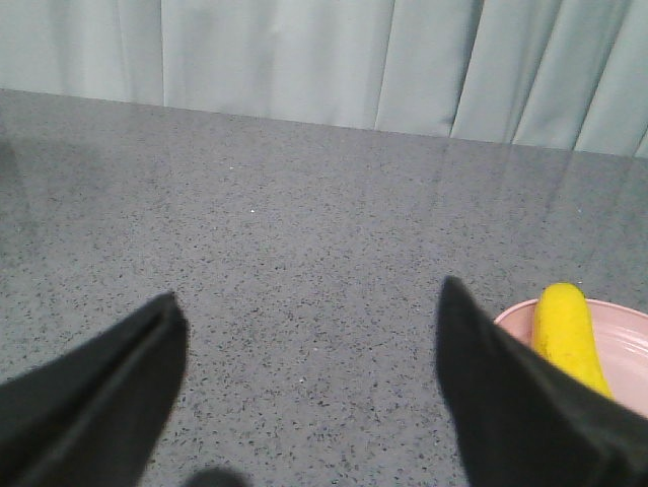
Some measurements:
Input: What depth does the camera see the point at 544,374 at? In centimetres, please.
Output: About 8.1 centimetres.
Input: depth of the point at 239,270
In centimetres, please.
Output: Estimated at 43.3 centimetres.
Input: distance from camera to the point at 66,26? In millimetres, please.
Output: Looks like 690 millimetres.
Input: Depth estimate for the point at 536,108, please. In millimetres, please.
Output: Roughly 726 millimetres from the viewpoint.
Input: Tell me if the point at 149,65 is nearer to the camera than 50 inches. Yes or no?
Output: Yes
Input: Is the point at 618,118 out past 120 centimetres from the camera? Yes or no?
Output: No
